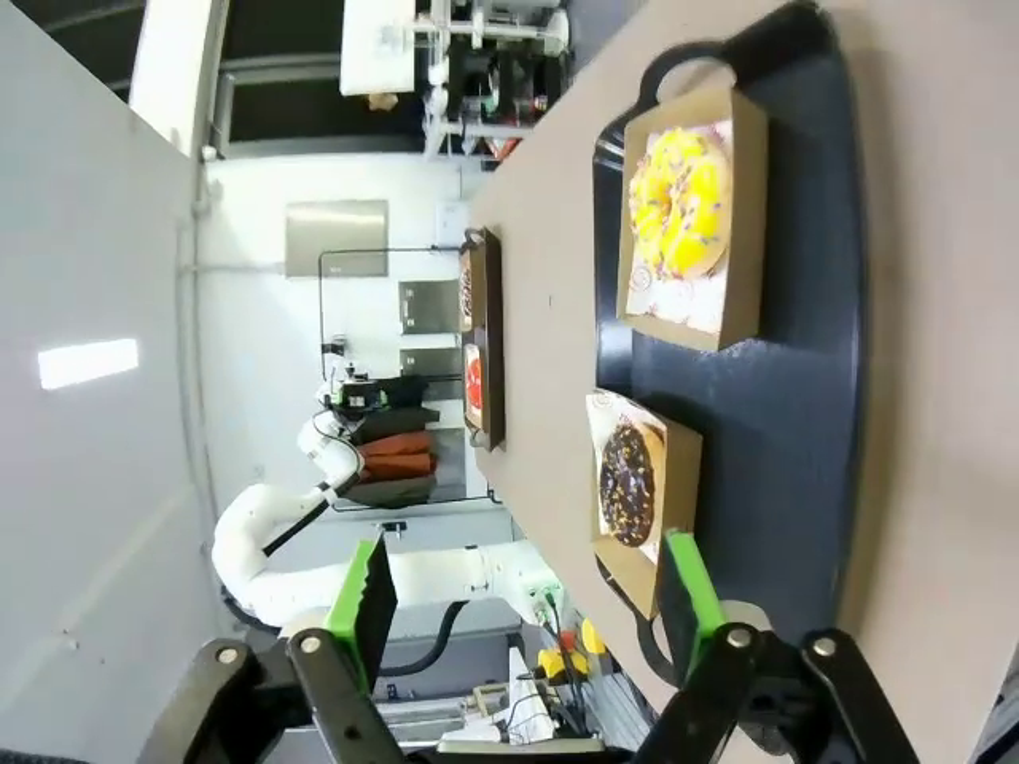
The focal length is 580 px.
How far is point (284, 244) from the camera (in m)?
3.828
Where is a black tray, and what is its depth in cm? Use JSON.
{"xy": [773, 401], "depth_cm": 29.6}
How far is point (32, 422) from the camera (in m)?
1.725
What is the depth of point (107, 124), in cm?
214.0
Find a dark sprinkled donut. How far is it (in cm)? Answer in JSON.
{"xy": [628, 476], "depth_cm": 41.5}
